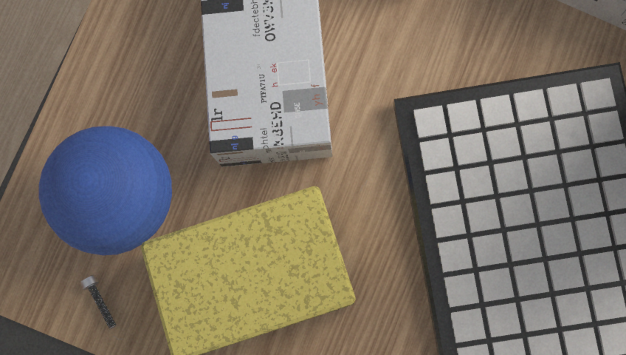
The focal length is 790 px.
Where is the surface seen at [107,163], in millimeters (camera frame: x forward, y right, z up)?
(400, -104, 7)

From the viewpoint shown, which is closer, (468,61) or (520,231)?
(520,231)

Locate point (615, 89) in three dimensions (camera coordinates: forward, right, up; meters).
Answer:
(0.448, 0.170, 0.049)

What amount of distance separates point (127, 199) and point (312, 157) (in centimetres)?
11.2

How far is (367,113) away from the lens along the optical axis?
1.532ft

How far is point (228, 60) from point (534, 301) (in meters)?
0.211

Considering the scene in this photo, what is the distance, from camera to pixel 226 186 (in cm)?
46.4

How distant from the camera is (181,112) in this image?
47.3 cm

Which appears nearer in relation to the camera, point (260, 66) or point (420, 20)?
point (260, 66)

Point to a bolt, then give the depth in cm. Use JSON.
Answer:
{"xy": [98, 299], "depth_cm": 45.0}

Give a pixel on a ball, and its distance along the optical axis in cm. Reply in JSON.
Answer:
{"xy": [105, 190], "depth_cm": 39.7}

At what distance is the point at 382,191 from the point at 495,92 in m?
0.085

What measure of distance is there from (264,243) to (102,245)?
0.084m

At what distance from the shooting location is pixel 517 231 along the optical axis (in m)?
0.434

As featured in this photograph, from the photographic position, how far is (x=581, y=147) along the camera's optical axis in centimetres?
44.3

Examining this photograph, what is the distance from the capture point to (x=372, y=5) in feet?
1.569

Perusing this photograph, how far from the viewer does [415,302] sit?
447mm

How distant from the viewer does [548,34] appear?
0.470m

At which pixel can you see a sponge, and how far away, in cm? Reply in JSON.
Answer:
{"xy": [247, 273], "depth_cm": 41.8}
